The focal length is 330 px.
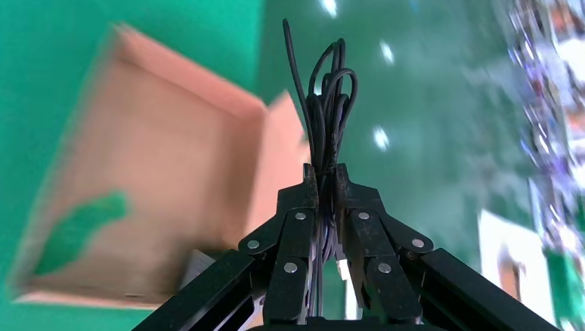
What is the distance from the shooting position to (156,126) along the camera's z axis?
335mm

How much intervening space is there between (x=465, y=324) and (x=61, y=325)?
11.96 inches

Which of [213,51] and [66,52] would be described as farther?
[213,51]

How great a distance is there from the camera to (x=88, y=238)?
284mm

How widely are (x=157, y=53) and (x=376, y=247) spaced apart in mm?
312

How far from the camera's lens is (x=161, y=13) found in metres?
0.36

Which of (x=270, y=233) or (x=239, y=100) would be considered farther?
(x=239, y=100)

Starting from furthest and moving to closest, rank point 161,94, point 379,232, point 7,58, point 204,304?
point 161,94, point 7,58, point 379,232, point 204,304

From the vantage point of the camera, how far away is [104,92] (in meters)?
0.31

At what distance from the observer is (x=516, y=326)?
0.228 feet

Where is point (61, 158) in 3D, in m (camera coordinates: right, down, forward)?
(-0.193, -0.006, 0.280)

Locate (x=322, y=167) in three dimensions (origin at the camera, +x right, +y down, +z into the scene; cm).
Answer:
(1.4, 0.1, 14.9)

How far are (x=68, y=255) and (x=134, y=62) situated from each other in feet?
0.61

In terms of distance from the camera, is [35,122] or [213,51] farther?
[213,51]

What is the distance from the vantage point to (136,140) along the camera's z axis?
0.32 m

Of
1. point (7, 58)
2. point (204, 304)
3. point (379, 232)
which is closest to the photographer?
point (204, 304)

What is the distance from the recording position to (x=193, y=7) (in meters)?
0.38

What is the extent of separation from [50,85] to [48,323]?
0.19 m

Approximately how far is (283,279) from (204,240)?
28.8 centimetres

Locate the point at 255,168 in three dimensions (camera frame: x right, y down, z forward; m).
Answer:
(-0.044, 0.003, 0.400)

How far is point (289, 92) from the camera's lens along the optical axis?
462mm

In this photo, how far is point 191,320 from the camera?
75mm

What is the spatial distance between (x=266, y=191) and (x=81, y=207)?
0.19 meters
